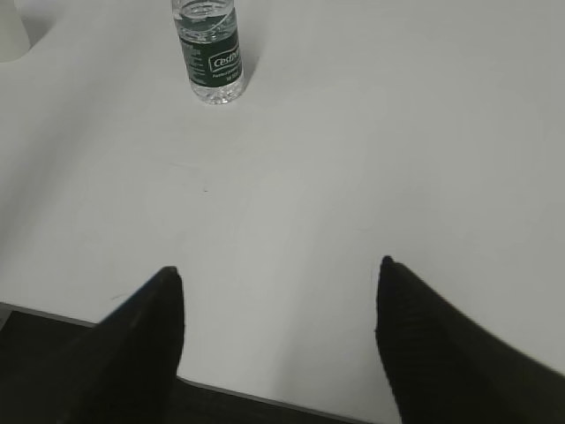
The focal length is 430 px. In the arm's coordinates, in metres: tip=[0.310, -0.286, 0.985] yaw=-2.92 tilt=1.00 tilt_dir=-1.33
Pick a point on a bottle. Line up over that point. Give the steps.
Bottle: at (211, 50)
Going straight down, the gripper lands at: (282, 400)
Offset right in the picture ≈ -0.066 m
Offset up in the picture ≈ 0.309 m
Picture right, in the arm's axes = (cos(yaw), sin(yaw)) = (cos(-2.92), sin(-2.92)) = (-0.976, -0.220)
Picture up, in the arm's axes = (-sin(yaw), cos(yaw)) = (0.220, -0.976)
Move = offset right · picture right + offset up · picture up = -0.066 · (-0.976, -0.220) + 0.309 · (0.220, -0.976) = (0.132, -0.287) m
Target = tip + move = (0.310, -0.286) + (0.132, -0.287) = (0.442, -0.573) m
Length of the move = √(0.132² + (-0.287)²) = 0.316 m
Already lined up (within 0.02 m)? 0.316 ≥ 0.02, so no
